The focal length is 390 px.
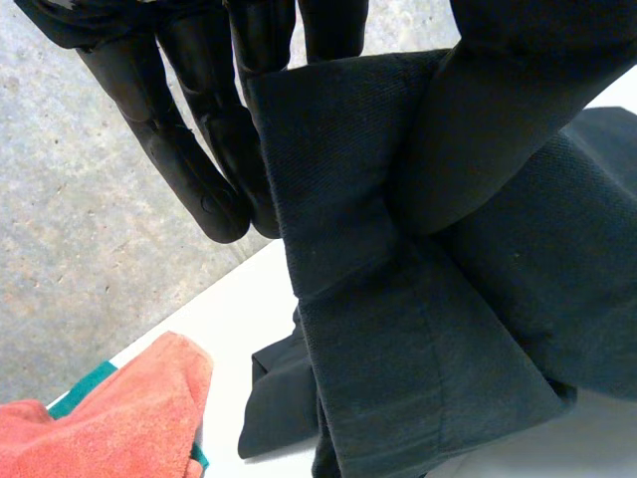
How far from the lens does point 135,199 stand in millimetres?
619

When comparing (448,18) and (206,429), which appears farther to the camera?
(448,18)

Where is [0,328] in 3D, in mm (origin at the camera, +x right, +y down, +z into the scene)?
(-456, 123, 554)

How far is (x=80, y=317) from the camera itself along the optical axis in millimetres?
601

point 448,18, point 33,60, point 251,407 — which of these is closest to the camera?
point 251,407

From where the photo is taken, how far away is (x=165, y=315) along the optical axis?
0.67 meters

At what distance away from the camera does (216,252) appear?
0.70 m

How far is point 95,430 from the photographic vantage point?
321 millimetres

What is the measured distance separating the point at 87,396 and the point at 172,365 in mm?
171

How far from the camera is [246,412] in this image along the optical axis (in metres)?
0.34

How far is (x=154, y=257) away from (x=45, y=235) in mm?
154

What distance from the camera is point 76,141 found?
568 mm

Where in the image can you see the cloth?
[398, 330]

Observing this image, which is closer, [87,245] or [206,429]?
[206,429]

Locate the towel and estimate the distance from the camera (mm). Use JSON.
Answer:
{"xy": [91, 429], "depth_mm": 322}

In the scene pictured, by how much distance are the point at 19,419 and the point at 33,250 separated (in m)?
0.25

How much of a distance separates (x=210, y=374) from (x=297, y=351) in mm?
109

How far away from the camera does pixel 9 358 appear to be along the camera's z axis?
56.3 centimetres

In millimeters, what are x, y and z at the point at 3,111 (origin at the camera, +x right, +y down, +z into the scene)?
(-425, -177, 521)
